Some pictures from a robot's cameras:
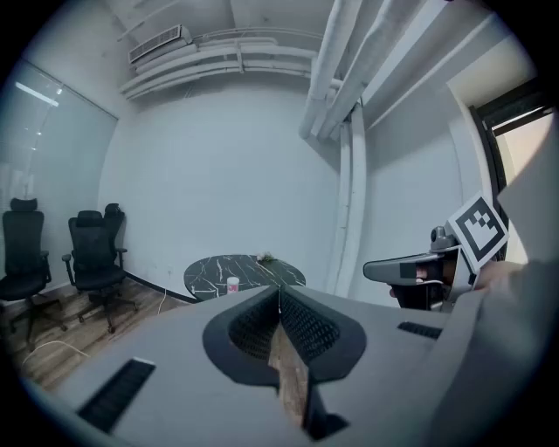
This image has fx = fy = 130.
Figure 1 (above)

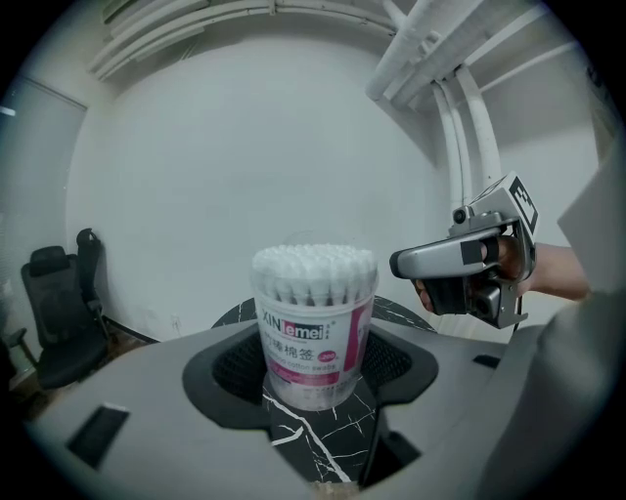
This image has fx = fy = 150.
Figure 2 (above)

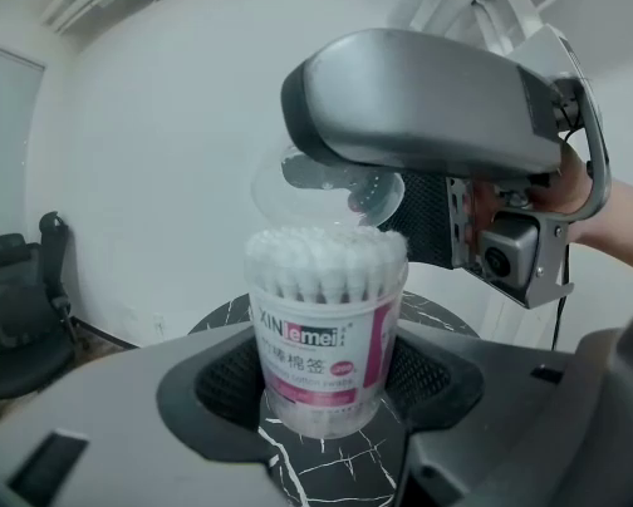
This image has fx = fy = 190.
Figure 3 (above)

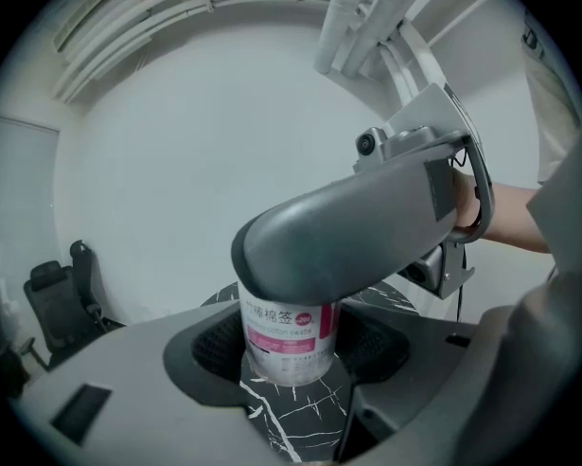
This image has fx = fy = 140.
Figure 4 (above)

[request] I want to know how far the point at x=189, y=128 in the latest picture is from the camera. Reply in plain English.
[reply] 2.2ft or so.
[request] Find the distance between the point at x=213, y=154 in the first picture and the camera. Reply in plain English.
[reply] Maybe 4.3ft.
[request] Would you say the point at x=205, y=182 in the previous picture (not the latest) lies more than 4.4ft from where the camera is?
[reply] No
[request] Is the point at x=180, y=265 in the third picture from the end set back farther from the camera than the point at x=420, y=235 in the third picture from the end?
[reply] No
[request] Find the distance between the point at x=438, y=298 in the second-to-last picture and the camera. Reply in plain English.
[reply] Depth: 3.1ft.
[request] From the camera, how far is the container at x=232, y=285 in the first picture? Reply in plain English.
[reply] 1.9ft, roughly.
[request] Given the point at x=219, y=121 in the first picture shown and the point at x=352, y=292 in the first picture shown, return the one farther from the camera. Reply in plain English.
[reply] It's the point at x=219, y=121 in the first picture shown.
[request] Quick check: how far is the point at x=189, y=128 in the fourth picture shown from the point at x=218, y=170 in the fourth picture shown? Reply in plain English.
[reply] About 1.3ft, straight-line.
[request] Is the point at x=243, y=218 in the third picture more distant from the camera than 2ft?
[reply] Yes
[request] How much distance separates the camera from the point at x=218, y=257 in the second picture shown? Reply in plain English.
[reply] 2.6ft from the camera.
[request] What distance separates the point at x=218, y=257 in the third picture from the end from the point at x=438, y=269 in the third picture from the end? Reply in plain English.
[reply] Approximately 3.2ft.
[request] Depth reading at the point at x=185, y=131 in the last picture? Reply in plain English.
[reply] The depth is 2.2ft.
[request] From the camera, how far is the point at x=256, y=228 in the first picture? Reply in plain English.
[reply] Close to 4.4ft.
